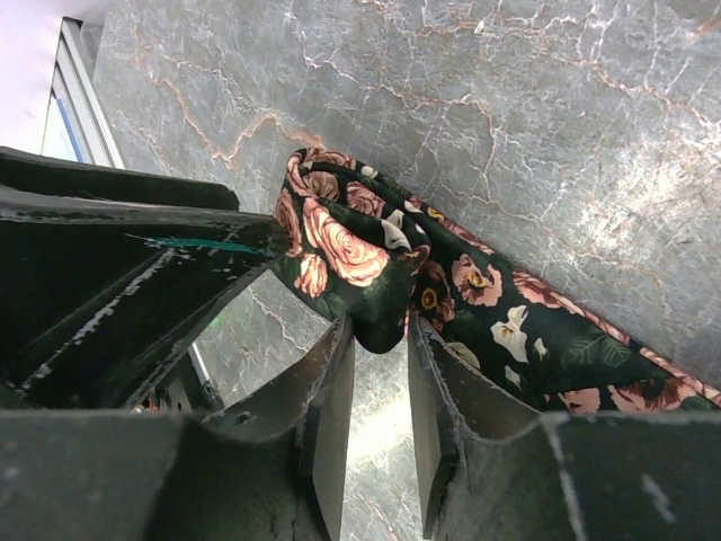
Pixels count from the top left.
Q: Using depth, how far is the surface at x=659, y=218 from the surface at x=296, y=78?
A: 0.153 meters
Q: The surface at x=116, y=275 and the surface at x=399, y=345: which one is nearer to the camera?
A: the surface at x=116, y=275
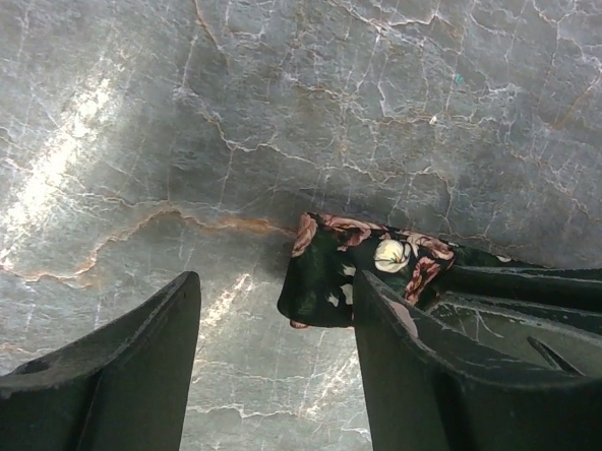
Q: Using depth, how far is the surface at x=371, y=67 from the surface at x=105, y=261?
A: 0.123 meters
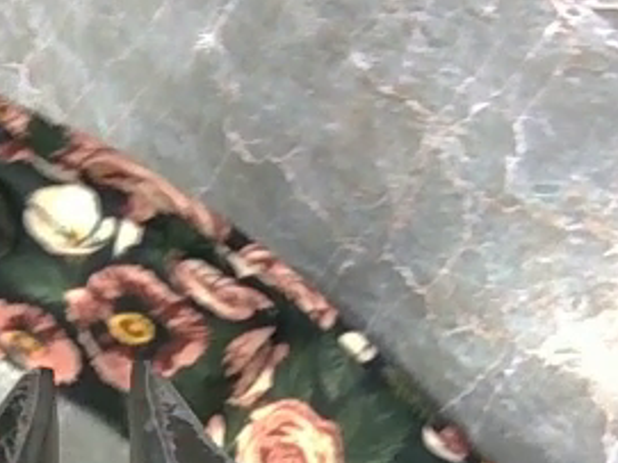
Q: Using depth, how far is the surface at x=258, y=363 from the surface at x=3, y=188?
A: 0.056 meters
